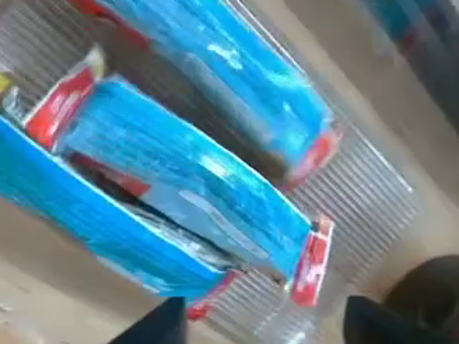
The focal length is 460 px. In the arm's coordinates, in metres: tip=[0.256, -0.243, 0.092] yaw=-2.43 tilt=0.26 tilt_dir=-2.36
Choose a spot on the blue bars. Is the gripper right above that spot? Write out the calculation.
Blue bars: at (167, 179)
Going straight down, the gripper lands at: (198, 219)
Offset right in the image ≈ -0.012 m
Offset up in the image ≈ 0.017 m
Image right, in the arm's axes = (cos(yaw), sin(yaw)) = (cos(-2.43), sin(-2.43)) = (-0.757, -0.653)
Image up, in the arm's axes = (-sin(yaw), cos(yaw)) = (0.653, -0.757)
Move = offset right * image right + offset up * image up = -0.012 * (-0.757, -0.653) + 0.017 * (0.653, -0.757) = (0.020, -0.005) m
New position = tip + move = (0.256, -0.243) + (0.020, -0.005) = (0.276, -0.248) m
Distance to move = sqrt(0.020^2 + (-0.005)^2) = 0.021 m
Lined up (within 0.02 m)? 0.021 >= 0.02, so no
